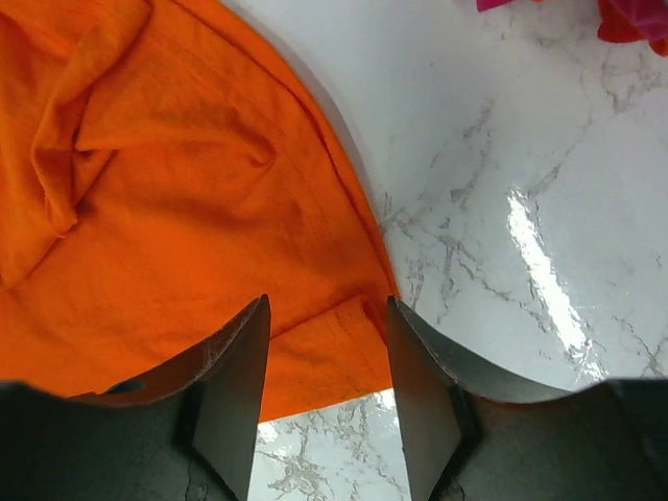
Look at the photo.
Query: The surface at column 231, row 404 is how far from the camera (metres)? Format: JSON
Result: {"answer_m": 0.091}
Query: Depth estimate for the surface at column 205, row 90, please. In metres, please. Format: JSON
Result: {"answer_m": 0.182}
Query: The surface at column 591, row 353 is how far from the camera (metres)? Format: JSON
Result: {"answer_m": 0.160}
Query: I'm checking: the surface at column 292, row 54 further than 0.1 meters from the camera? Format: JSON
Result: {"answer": true}
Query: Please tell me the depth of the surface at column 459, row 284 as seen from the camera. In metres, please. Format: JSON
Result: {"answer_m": 0.170}
